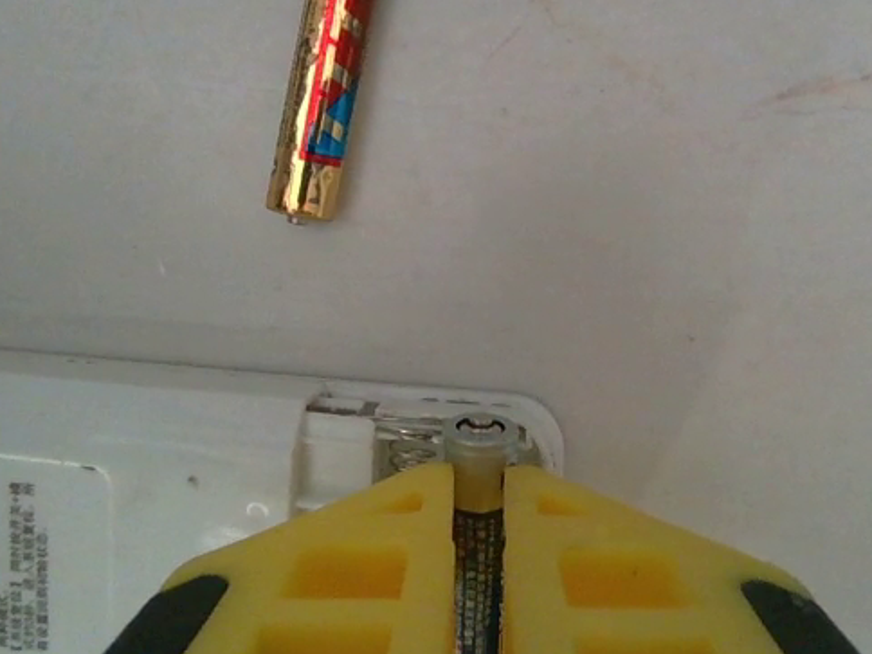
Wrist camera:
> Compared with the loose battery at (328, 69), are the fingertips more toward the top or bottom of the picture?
Bottom.
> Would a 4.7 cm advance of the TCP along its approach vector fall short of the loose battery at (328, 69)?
No.
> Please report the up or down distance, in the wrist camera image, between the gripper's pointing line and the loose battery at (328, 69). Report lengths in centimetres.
5.1 up
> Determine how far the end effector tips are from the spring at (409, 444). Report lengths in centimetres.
1.3
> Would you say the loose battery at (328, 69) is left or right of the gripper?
left
